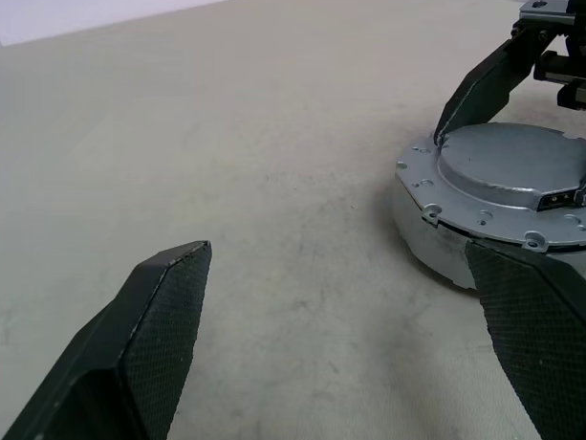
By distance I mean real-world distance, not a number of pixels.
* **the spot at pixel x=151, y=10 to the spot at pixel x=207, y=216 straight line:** 0.566 m.
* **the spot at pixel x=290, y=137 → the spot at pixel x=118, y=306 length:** 0.206 m.
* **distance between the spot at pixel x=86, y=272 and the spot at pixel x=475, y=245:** 0.162 m.
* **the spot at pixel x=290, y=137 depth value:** 0.258 m.
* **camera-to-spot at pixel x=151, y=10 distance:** 0.612 m.
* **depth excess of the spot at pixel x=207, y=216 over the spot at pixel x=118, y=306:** 0.133 m.
